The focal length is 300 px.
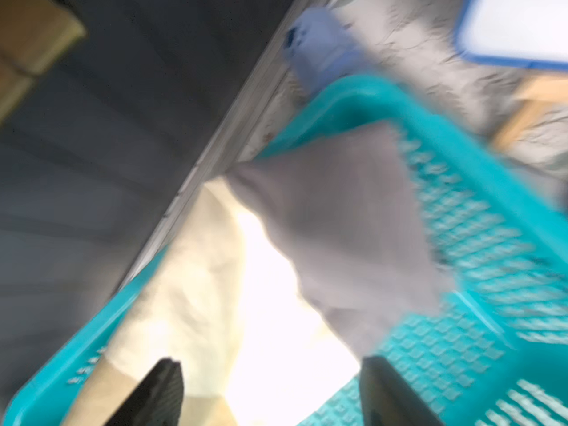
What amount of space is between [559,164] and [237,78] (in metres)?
0.324

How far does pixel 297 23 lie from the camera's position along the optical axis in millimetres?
263

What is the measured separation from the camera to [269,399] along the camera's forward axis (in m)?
0.202

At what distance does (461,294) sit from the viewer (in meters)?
0.261

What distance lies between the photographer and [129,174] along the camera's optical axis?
0.933 ft

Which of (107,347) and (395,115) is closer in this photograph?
(107,347)

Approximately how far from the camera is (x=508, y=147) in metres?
0.269

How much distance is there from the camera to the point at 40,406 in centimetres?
20.4

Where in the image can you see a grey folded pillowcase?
(340, 221)

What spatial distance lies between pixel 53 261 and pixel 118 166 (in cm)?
9.8

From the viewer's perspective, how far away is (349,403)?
0.856ft

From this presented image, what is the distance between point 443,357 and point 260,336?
0.166 meters

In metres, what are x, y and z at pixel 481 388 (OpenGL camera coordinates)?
(0.154, -0.128, -0.248)

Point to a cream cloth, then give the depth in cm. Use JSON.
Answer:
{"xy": [193, 259], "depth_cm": 16.3}

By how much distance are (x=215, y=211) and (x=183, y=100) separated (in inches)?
7.11

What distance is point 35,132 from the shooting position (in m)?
0.190

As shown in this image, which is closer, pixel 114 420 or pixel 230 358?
pixel 114 420

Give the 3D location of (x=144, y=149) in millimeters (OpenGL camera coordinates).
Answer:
(-137, 59, -285)

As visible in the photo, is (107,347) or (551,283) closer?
(107,347)
